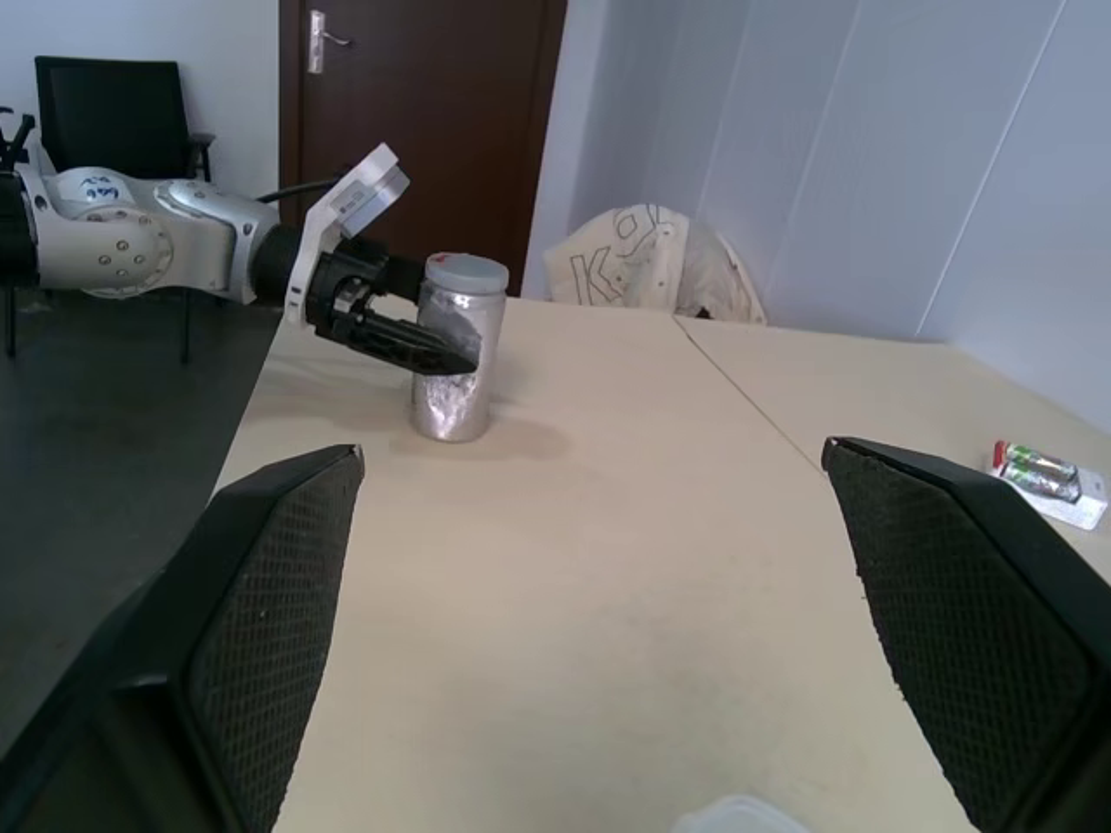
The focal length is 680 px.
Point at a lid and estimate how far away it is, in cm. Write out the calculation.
Pixel: (460, 273)
Opposite edges: (425, 269), (508, 278)
Apparent size = sqrt((508 - 425)**2 + (278 - 269)**2) = 83 px
True size ~ 4.8 cm
Depth = focal length * true size / apparent size = 680 * 4.8 / 83 = 39.3 cm
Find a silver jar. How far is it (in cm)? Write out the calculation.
Pixel: (460, 308)
Opposite edges: (443, 439), (468, 255)
Apparent size = sqrt((468 - 443)**2 + (439 - 255)**2) = 186 px
True size ~ 11.4 cm
Depth = focal length * true size / apparent size = 680 * 11.4 / 186 = 41.7 cm
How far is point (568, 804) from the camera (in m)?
0.232
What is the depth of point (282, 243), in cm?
40.0
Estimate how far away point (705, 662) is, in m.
0.304
